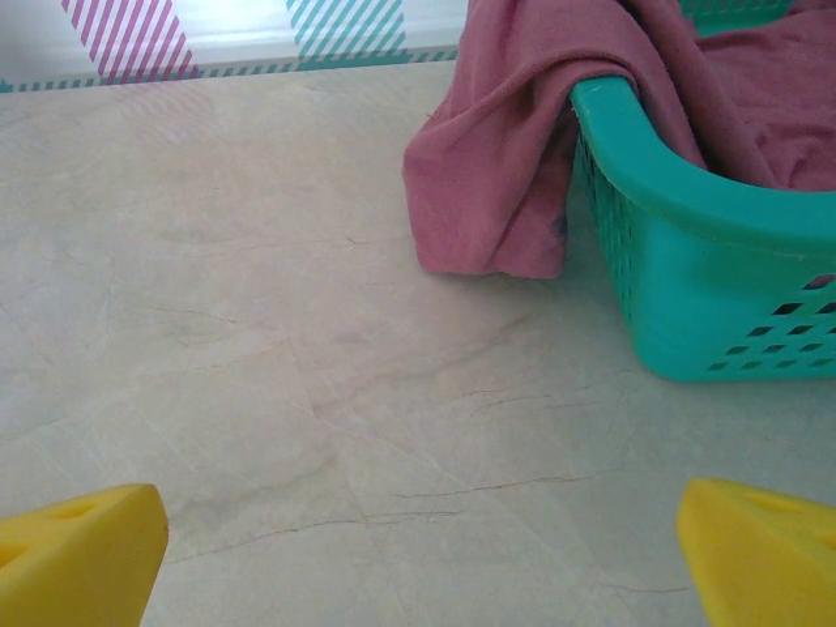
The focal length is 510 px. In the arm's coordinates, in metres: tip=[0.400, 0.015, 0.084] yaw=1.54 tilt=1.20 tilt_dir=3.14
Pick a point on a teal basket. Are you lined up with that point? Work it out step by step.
Teal basket: at (721, 264)
Going straight down, the gripper lands at: (438, 607)
Offset right in the image ≈ 0.071 m
Offset up in the image ≈ 0.053 m
Image right, in the arm's axes = (cos(yaw), sin(yaw)) = (cos(1.54), sin(1.54)) = (0.031, 1.000)
Image up, in the arm's axes = (-sin(yaw), cos(yaw)) = (-1.000, 0.031)
Move = offset right × image right + offset up × image up = 0.071 × (0.031, 1.000) + 0.053 × (-1.000, 0.031) = (-0.051, 0.073) m
Goal = tip + move = (0.400, 0.015) + (-0.051, 0.073) = (0.349, 0.088) m
Distance to move = √((-0.051)² + 0.073²) = 0.089 m
Lined up (within 0.02 m)? 0.089 ≥ 0.02, so no
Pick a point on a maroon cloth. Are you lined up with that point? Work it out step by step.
Maroon cloth: at (489, 162)
Going straight down, the gripper lands at: (438, 607)
Offset right in the image ≈ 0.023 m
Offset up in the image ≈ 0.109 m
Image right, in the arm's axes = (cos(yaw), sin(yaw)) = (cos(1.54), sin(1.54)) = (0.031, 1.000)
Image up, in the arm's axes = (-sin(yaw), cos(yaw)) = (-1.000, 0.031)
Move = offset right × image right + offset up × image up = 0.023 × (0.031, 1.000) + 0.109 × (-1.000, 0.031) = (-0.108, 0.026) m
Goal = tip + move = (0.400, 0.015) + (-0.108, 0.026) = (0.292, 0.041) m
Distance to move = √((-0.108)² + 0.026²) = 0.111 m
Lined up (within 0.02 m)? 0.111 ≥ 0.02, so no
